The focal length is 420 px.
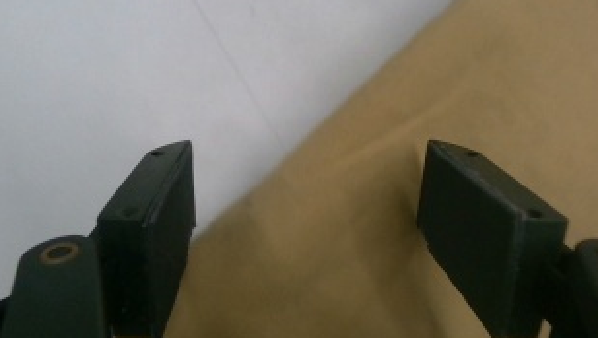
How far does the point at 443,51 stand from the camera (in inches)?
5.39

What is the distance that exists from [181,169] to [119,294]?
28 millimetres

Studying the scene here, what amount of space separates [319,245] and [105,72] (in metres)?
0.094

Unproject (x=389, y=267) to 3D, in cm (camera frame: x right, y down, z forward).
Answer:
(2.0, 2.2, 9.9)

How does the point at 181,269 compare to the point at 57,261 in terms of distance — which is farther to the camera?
the point at 181,269

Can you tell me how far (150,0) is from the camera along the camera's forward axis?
5.74 inches

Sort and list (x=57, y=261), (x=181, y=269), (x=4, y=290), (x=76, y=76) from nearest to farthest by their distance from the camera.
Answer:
(x=57, y=261)
(x=181, y=269)
(x=4, y=290)
(x=76, y=76)

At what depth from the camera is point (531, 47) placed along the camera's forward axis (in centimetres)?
14.0

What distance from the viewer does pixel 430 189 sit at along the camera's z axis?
0.318 feet

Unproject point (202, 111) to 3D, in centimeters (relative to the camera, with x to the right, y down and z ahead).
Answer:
(-3.1, -1.9, 13.4)

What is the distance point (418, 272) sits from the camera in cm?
10.0

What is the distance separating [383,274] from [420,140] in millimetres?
37

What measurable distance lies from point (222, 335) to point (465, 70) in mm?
101

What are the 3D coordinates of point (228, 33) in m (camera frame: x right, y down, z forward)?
(-0.025, -0.047, 0.143)

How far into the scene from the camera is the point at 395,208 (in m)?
0.104

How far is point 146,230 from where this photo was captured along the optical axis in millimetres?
66

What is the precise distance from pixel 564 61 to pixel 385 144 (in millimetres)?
75

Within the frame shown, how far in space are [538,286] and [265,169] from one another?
78 millimetres

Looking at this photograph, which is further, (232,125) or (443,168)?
(232,125)

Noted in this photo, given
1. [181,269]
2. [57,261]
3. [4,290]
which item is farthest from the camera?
[4,290]

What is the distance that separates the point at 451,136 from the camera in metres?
0.114

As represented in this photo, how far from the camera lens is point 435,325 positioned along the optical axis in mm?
96

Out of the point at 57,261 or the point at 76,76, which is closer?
the point at 57,261
